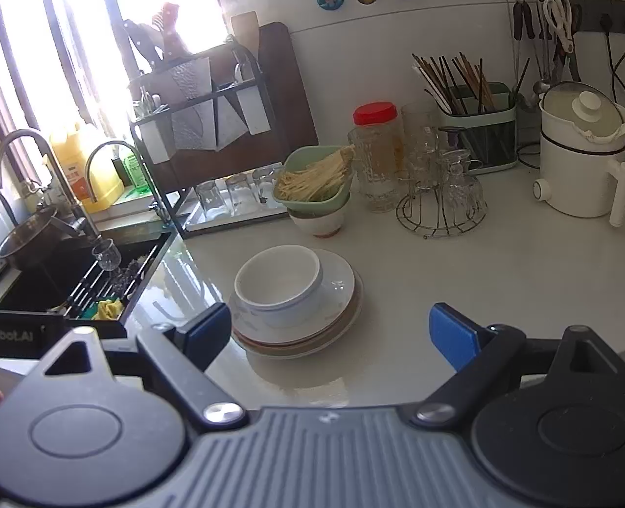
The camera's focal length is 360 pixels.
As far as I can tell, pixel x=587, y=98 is 43 centimetres from the camera.
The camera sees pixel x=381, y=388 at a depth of 41 centimetres.
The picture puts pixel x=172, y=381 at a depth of 7 centimetres.
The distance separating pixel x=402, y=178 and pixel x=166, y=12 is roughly 54 centimetres.
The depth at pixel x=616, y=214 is 43 centimetres.
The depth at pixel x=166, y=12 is 51 centimetres.
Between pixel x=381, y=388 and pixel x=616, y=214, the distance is 47 centimetres.
